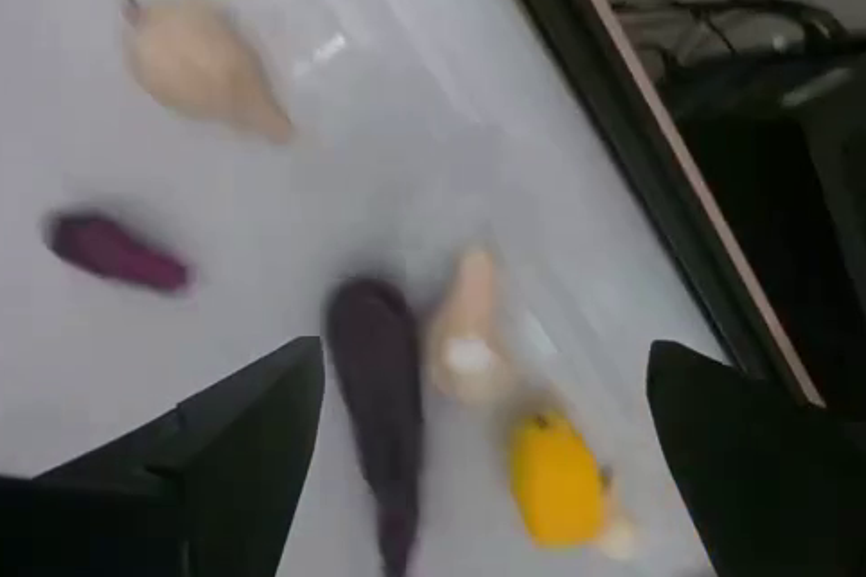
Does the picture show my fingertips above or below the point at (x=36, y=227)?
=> Below.
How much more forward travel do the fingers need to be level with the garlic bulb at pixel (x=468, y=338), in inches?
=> 5.3
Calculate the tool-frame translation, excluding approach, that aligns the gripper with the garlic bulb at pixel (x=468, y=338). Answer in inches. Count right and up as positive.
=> [0.1, -2.7]
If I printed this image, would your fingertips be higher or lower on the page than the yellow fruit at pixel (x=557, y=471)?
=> Higher.
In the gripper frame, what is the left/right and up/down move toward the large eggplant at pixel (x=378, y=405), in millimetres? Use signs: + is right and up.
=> [-37, -97]
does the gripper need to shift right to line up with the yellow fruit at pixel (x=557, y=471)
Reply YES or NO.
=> YES.
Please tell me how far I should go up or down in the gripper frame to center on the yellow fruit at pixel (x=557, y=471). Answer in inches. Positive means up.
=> -5.3
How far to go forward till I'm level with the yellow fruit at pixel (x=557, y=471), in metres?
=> 0.128
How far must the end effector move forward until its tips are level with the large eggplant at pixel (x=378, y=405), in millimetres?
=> 126
